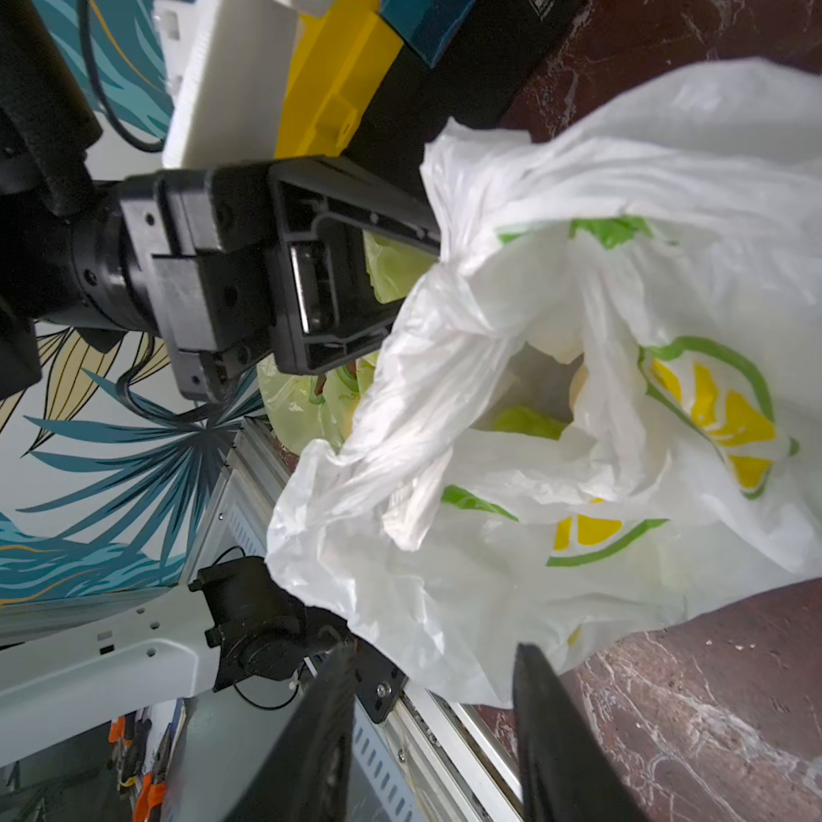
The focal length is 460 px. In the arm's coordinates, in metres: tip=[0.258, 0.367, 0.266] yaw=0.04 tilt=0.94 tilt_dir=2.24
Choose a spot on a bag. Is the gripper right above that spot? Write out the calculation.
Bag: pixel (740, 244)
Where the gripper would land: (689, 579)
Offset right in the image ≈ 0.062 m
Offset up in the image ≈ 0.074 m
Image right, in the arm's axes = (cos(yaw), sin(yaw)) = (cos(0.04), sin(0.04)) = (0.999, 0.040)
Image up, in the arm's axes = (-sin(yaw), cos(yaw)) = (-0.040, 0.999)
Move = offset right * image right + offset up * image up = 0.062 * (0.999, 0.040) + 0.074 * (-0.040, 0.999) = (0.059, 0.076) m
Target = tip + move = (0.258, 0.367) + (0.059, 0.076) = (0.317, 0.443) m
Distance to move = sqrt(0.059^2 + 0.076^2) = 0.096 m
Lined up (within 0.02 m)? 0.096 >= 0.02, so no
